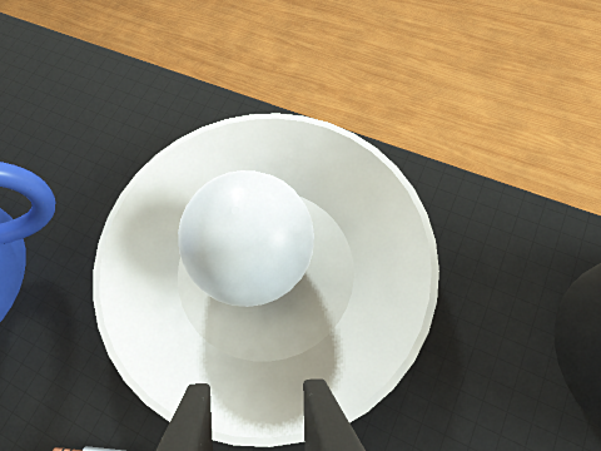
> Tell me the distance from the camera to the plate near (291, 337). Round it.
0.21 m
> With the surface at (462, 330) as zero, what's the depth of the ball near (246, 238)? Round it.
-0.04 m
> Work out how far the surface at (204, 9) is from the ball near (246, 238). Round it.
1.24 m
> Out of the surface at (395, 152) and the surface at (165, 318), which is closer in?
The surface at (165, 318)
